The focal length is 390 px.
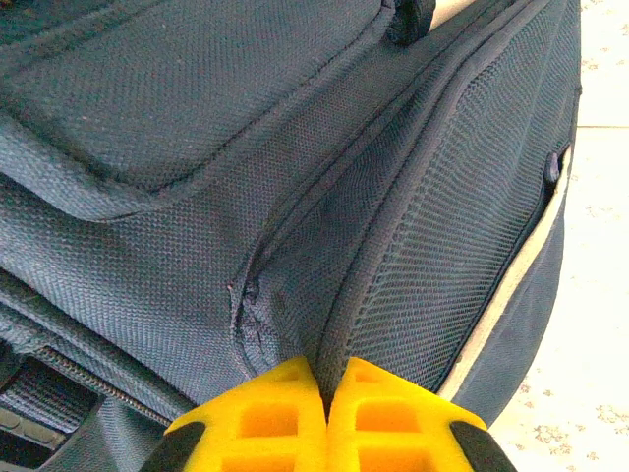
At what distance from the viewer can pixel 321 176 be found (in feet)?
0.36

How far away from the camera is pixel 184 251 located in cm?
9.6

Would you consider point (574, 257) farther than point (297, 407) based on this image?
Yes

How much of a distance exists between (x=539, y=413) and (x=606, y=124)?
1.506 ft

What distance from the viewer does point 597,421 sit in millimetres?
515

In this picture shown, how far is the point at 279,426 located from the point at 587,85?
670 millimetres

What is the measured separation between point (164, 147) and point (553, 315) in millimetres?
641

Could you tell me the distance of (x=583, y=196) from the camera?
60.7cm

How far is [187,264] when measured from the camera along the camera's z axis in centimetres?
9.7

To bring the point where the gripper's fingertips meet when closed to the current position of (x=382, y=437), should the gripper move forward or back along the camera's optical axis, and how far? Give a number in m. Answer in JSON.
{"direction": "back", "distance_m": 0.034}

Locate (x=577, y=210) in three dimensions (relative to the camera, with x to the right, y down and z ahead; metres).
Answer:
(0.408, -0.041, 0.604)

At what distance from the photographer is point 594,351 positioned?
1.767ft

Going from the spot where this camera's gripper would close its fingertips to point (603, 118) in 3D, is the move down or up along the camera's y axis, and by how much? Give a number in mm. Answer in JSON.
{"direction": "up", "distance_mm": 223}

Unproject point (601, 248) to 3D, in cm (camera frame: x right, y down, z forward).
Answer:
(42.3, 1.8, 57.1)

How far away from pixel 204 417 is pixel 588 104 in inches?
28.38

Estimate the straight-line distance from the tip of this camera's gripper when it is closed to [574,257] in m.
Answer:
0.63

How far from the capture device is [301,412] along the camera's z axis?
0.217 ft

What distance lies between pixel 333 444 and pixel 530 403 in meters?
0.62

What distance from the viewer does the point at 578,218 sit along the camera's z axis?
600mm

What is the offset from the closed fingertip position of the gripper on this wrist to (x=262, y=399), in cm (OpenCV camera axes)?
(-1.2, -0.5, -2.2)

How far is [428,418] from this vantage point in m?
0.06

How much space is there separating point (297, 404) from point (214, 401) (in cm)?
1.5

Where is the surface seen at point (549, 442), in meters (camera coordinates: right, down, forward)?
(0.322, 0.287, 0.532)
